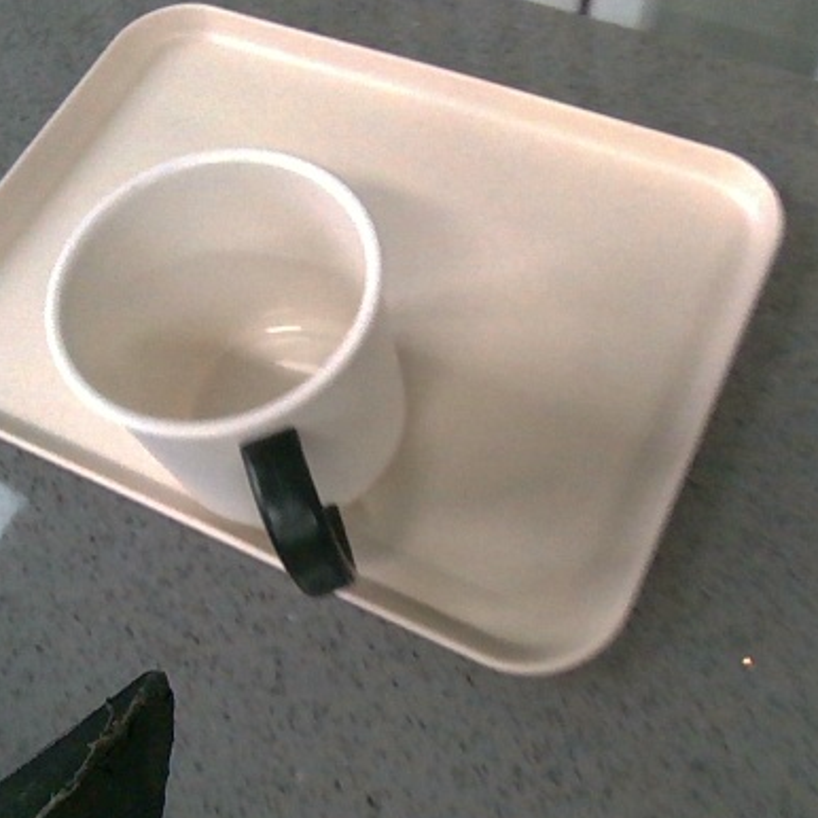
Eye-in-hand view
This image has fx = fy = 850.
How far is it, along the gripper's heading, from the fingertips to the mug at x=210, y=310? 221 mm
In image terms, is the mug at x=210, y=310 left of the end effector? Yes
